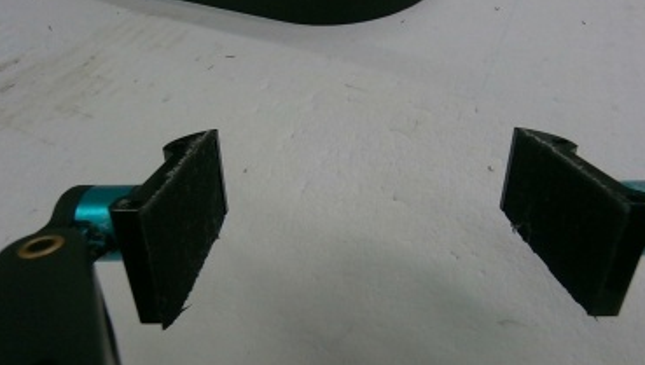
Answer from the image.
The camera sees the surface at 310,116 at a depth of 18.5 centimetres.
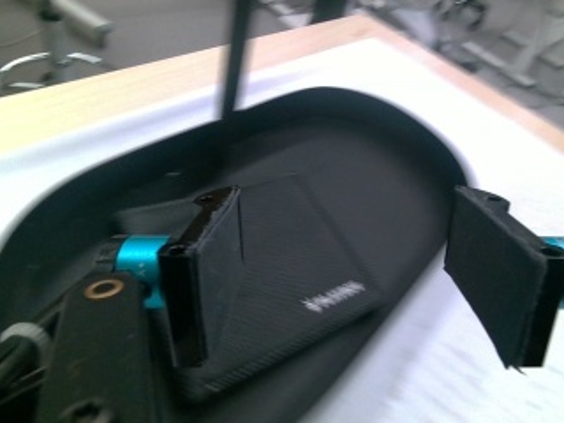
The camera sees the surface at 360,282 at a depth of 20.2 centimetres.
